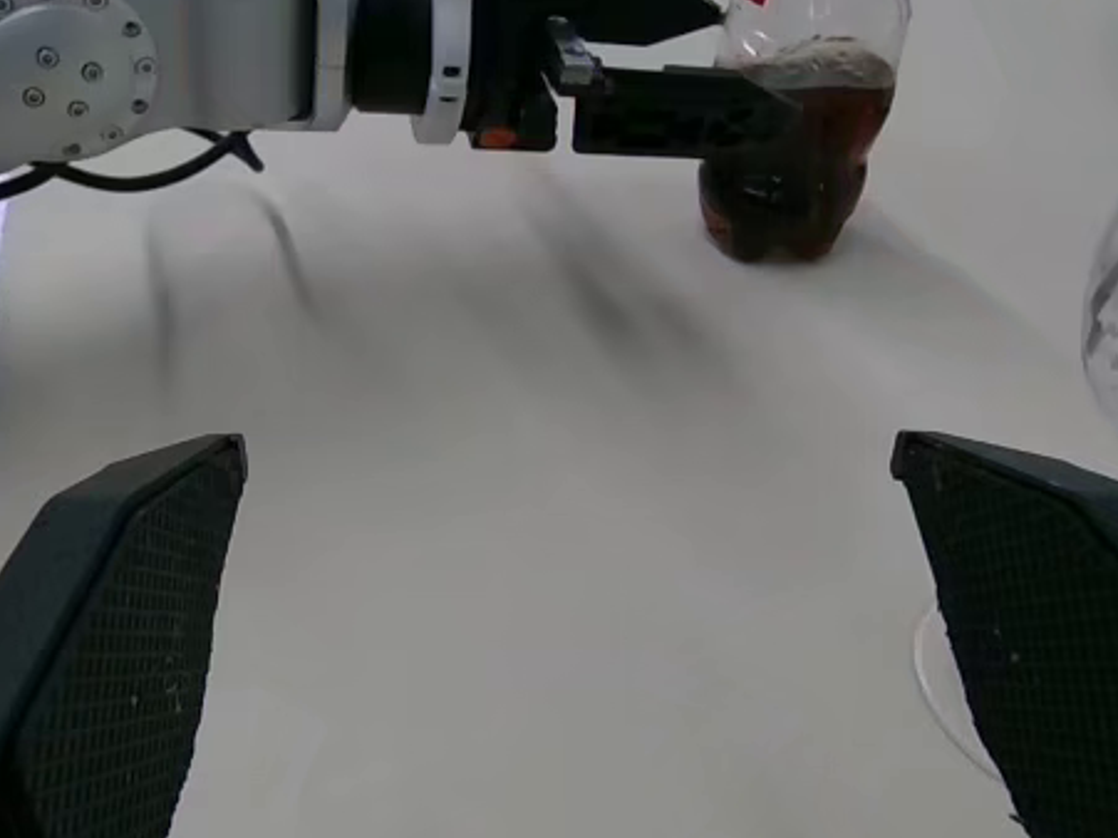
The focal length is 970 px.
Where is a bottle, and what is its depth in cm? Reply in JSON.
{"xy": [819, 18], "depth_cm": 33.0}
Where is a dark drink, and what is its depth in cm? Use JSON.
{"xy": [774, 199], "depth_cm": 36.7}
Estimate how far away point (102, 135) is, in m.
0.29
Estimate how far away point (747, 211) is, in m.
0.37
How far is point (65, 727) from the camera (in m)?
0.06
